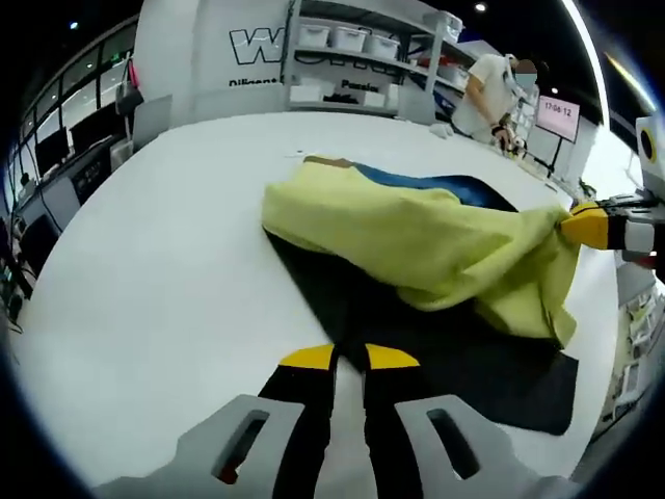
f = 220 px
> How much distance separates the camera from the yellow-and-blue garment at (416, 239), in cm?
11.7 cm from the camera.
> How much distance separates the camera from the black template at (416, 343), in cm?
12.8 cm from the camera.
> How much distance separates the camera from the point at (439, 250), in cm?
11.7 cm from the camera.
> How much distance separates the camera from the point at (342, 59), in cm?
187.7 cm from the camera.
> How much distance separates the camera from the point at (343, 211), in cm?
12.7 cm from the camera.
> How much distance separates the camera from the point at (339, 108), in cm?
207.2 cm from the camera.
